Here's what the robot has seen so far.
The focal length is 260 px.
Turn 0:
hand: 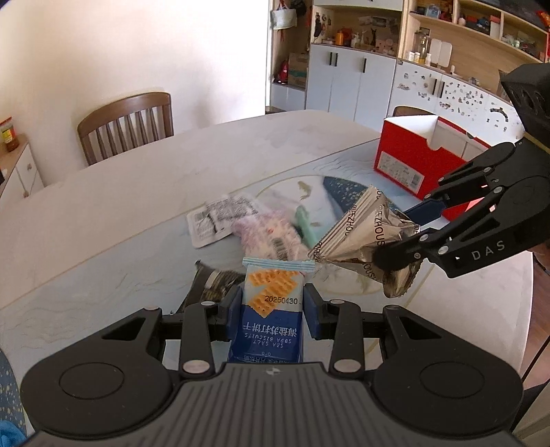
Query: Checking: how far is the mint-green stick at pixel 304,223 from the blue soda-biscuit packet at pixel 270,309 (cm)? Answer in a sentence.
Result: The estimated distance from the blue soda-biscuit packet at pixel 270,309 to the mint-green stick at pixel 304,223 is 20.6 centimeters.
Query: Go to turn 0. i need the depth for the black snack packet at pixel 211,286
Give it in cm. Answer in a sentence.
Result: The black snack packet at pixel 211,286 lies at roughly 21.8 centimeters from the camera.
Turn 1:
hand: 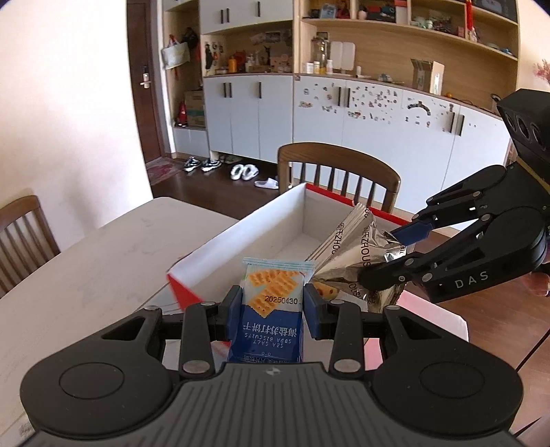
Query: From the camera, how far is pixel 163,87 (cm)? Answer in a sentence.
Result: The camera sees pixel 163,87 at a depth of 240.0 centimeters.
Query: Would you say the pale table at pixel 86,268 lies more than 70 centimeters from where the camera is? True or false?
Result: False.
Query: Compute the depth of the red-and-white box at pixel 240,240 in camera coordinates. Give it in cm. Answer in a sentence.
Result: The camera depth at the red-and-white box at pixel 240,240 is 34.1 centimeters.
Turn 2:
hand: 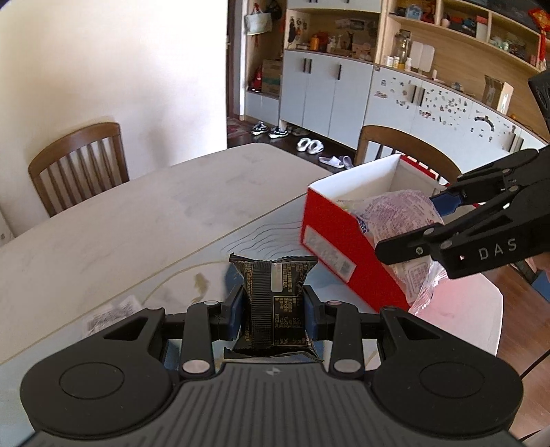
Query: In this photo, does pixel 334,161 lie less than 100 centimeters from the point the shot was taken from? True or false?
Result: False.
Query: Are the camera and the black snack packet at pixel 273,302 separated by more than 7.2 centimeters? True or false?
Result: True.
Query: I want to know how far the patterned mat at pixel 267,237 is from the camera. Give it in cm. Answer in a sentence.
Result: The camera's distance to the patterned mat at pixel 267,237 comes out to 43.3 centimeters.
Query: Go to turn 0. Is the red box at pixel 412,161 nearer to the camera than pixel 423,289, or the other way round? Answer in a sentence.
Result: Pixel 423,289 and the red box at pixel 412,161 differ in depth, and the closer of them is pixel 423,289.
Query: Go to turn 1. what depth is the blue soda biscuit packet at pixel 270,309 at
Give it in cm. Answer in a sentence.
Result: The estimated depth of the blue soda biscuit packet at pixel 270,309 from the camera is 13.8 centimeters.
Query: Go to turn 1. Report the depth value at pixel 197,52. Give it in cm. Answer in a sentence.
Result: Pixel 197,52 is at a depth of 217.1 centimeters.
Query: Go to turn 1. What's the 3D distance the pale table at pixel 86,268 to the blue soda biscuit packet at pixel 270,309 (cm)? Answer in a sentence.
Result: A straight line from the pale table at pixel 86,268 to the blue soda biscuit packet at pixel 270,309 would be 45.2 centimeters long.
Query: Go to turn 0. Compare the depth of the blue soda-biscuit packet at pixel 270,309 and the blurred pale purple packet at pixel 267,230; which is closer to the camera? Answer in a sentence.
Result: Of the two, the blue soda-biscuit packet at pixel 270,309 and the blurred pale purple packet at pixel 267,230, the one nearest the camera is the blue soda-biscuit packet.
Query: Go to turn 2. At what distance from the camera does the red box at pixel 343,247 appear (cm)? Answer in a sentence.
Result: In camera coordinates, the red box at pixel 343,247 has a depth of 34.1 centimeters.
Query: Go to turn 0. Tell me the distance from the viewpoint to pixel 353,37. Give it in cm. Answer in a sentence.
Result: The range from the camera to pixel 353,37 is 200.1 centimeters.
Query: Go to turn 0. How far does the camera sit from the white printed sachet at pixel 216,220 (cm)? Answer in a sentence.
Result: The depth of the white printed sachet at pixel 216,220 is 31.5 centimeters.
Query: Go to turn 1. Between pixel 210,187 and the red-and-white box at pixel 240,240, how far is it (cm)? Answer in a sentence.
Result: The segment joining the red-and-white box at pixel 240,240 and pixel 210,187 has a length of 205.0 centimeters.
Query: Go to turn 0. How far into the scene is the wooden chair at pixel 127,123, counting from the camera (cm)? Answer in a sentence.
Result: The wooden chair at pixel 127,123 sits 93.5 centimeters from the camera.
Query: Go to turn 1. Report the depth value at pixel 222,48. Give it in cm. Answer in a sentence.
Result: From the lens, pixel 222,48 is about 211.4 centimeters away.
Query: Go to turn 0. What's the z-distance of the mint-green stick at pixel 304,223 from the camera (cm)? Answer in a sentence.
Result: Seen from the camera, the mint-green stick at pixel 304,223 lies at a depth of 33.3 centimeters.
